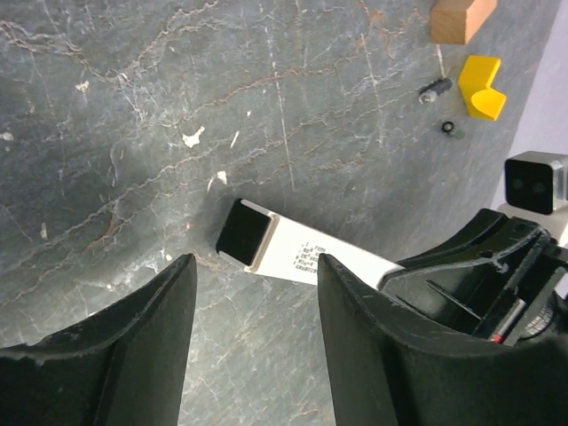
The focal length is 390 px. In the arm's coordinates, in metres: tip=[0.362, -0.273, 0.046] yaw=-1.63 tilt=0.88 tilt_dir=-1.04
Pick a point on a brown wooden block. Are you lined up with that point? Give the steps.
Brown wooden block: at (460, 18)
Where the gripper would land if lowered vertically: (198, 231)
Gap right in the picture ≈ 0.200 m
Gap up in the picture ≈ 0.090 m
Picture right, in the arm's axes = (cos(yaw), sin(yaw)) = (cos(-1.63), sin(-1.63)) = (-0.059, -0.998)
Picture up, in the arm's axes = (-sin(yaw), cos(yaw)) = (0.998, -0.059)
Move = gap right × picture right + gap up × picture up = 0.200 × (-0.059, -0.998) + 0.090 × (0.998, -0.059) = (0.078, -0.205) m
New position = tip + move = (0.362, -0.273) + (0.078, -0.205) = (0.440, -0.478) m
Distance to move = √(0.078² + (-0.205)²) = 0.219 m
Lined up (within 0.02 m)? 0.219 ≥ 0.02, so no
